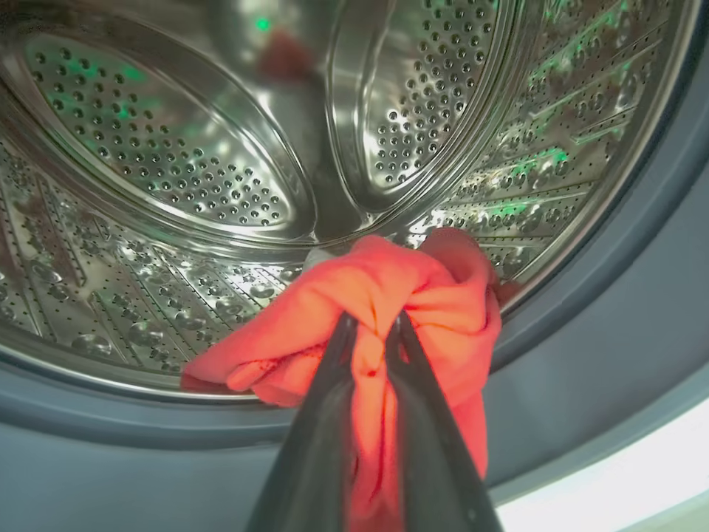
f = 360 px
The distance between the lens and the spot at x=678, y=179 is 10.7 centimeters.
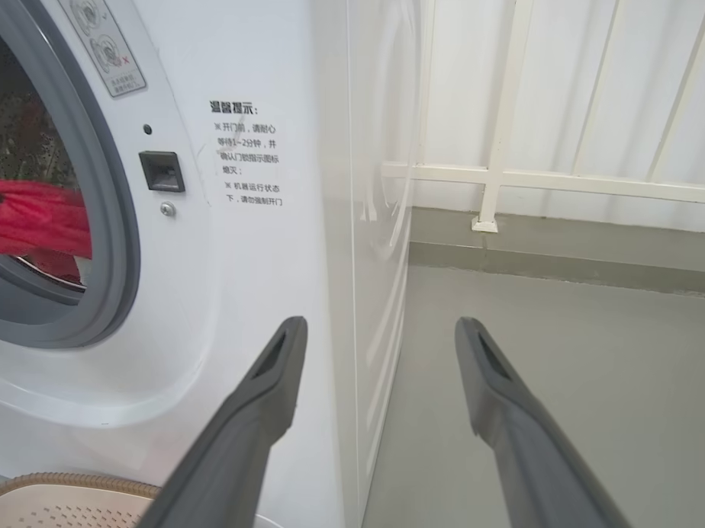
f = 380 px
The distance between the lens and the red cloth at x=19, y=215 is 31.0 centimeters.
